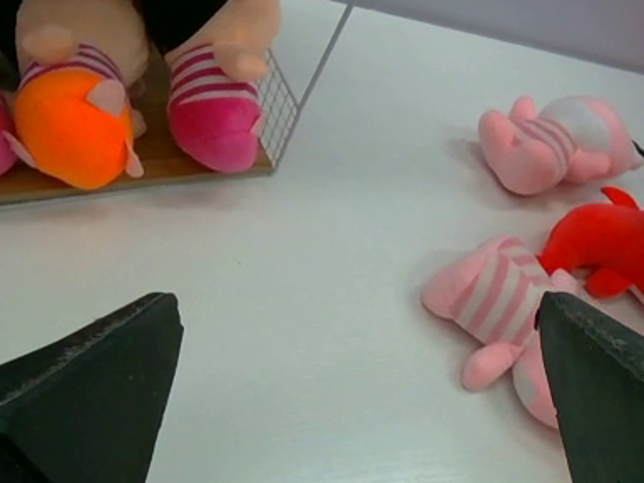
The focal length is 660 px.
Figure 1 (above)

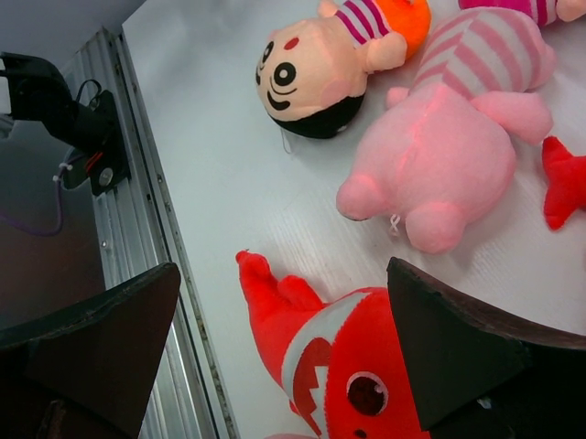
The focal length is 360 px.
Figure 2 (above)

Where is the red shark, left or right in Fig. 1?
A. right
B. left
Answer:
A
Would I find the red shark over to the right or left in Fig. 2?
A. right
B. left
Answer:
A
